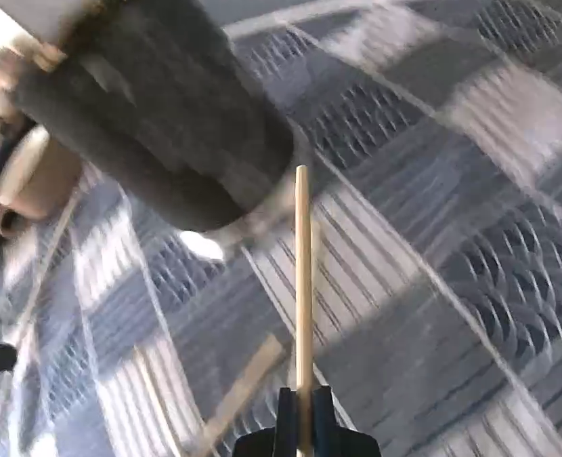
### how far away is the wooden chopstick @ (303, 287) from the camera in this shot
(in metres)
Roughly 0.138 metres

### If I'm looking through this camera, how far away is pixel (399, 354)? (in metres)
Roughly 0.185 metres

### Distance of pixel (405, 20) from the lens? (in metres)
Roughly 0.312 metres

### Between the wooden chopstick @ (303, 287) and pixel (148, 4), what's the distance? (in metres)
Roughly 0.139 metres

